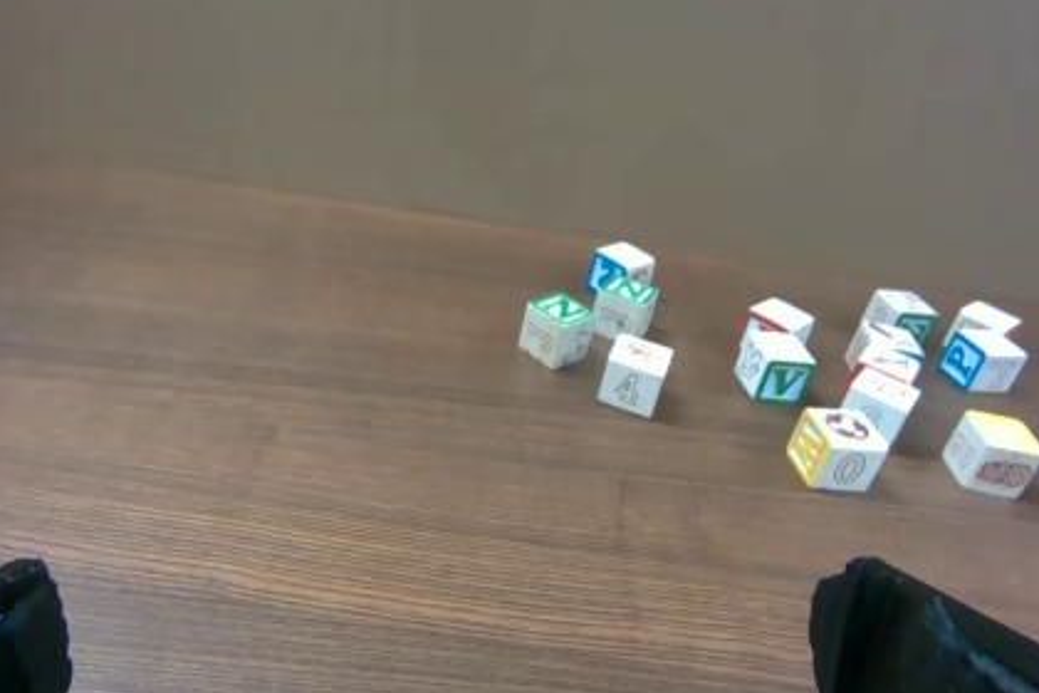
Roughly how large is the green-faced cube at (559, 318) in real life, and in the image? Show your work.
Physical size: about 4.1 cm
Edge pixels: (548, 364), (566, 294)
Size in pixels = sqrt((566 - 548)^2 + (364 - 294)^2) = 72 px
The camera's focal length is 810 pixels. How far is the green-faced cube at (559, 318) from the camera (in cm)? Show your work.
Depth = focal length * physical size / size in pixels = 810 * 4.1 / 72 = 46.1 cm
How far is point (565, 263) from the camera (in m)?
0.577
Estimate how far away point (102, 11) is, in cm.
56.2
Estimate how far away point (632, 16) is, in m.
0.543
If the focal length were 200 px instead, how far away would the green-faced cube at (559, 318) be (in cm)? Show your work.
Depth = focal length * physical size / size in pixels = 200 * 4.1 / 72 = 11.4 cm
